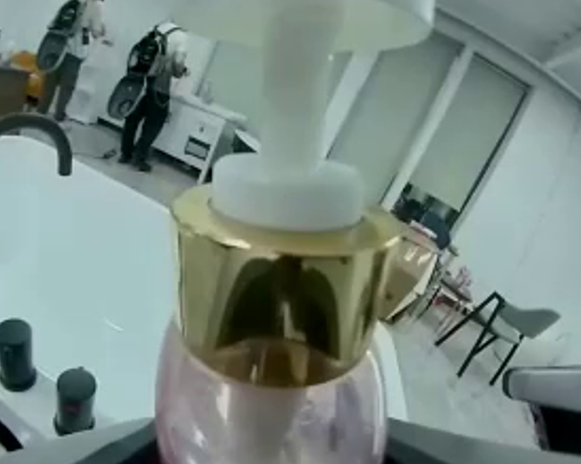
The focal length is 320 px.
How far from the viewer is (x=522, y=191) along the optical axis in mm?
3206

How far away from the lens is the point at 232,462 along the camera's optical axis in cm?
6.6

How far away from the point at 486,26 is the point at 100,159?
13.187 ft

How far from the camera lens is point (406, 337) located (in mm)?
2373

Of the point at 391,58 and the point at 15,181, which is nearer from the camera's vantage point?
the point at 15,181

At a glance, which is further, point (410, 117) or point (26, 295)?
point (410, 117)

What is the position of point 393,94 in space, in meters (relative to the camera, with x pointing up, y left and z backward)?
(1.524, -1.148, -3.421)

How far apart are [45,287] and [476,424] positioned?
249.1 cm

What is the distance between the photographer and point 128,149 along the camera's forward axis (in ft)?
9.56

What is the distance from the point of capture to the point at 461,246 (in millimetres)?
3462

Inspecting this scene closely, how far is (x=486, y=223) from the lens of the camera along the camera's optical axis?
3358mm

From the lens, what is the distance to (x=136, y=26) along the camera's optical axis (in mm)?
3366

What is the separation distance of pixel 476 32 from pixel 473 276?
2.65 metres

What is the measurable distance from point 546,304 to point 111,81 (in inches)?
234.98

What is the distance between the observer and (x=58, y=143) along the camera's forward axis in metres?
0.41

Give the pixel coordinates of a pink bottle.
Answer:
(272,433)

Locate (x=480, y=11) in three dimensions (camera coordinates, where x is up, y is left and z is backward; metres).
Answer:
(2.226, -1.942, -2.743)

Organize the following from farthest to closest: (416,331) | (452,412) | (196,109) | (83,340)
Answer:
(196,109) > (416,331) > (452,412) > (83,340)
